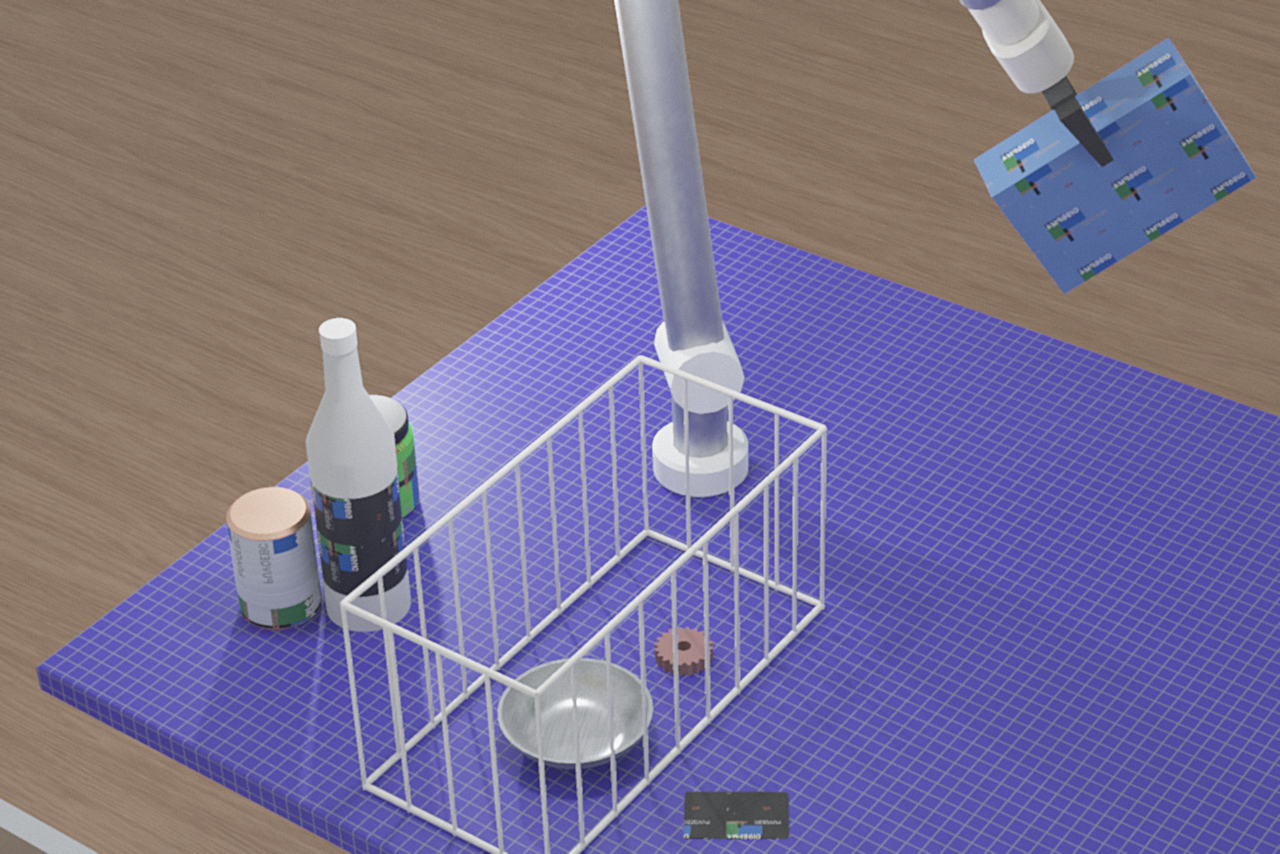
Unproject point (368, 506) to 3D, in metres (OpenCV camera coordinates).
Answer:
(-0.234, 0.069, 2.349)

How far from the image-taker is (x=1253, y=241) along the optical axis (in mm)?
4337

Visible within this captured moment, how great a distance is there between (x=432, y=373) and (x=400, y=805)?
24.68 inches

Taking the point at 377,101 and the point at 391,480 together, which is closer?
the point at 391,480

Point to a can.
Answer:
[274, 558]

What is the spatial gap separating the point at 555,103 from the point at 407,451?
231.7 cm

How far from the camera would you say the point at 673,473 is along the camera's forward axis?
8.408 ft

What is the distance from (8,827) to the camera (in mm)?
1958

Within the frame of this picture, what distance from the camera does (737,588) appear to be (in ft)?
7.47

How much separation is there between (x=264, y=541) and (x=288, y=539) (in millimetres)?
21

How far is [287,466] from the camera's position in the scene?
12.886ft

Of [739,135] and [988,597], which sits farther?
[739,135]

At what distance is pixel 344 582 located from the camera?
2399 millimetres

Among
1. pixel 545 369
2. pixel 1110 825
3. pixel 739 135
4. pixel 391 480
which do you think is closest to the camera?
pixel 1110 825

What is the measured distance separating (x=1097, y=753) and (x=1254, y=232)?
2.25 m

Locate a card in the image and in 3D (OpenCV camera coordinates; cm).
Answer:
(736, 815), at (7.9, 31.8, 222.7)

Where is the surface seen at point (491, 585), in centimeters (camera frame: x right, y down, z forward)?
(-12.7, 13.5, 232.5)

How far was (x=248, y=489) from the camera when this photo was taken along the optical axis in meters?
3.89

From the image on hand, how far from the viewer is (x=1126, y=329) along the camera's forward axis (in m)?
4.15
